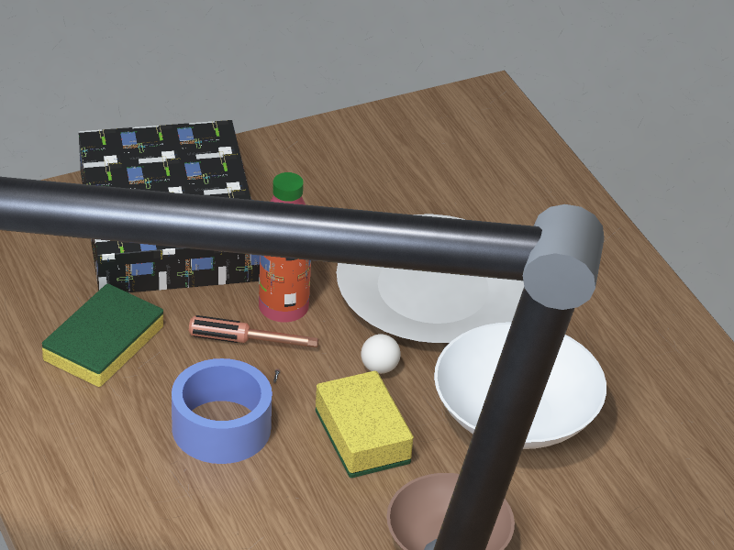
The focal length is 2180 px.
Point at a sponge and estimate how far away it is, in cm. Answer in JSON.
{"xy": [363, 423], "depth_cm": 208.9}
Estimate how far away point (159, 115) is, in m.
3.955
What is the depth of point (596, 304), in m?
2.294
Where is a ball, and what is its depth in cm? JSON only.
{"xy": [381, 354], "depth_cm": 217.0}
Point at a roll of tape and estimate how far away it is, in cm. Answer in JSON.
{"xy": [221, 434], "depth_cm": 206.5}
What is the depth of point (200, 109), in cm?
397.6
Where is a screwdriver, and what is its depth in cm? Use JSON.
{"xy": [241, 332], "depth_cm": 220.7}
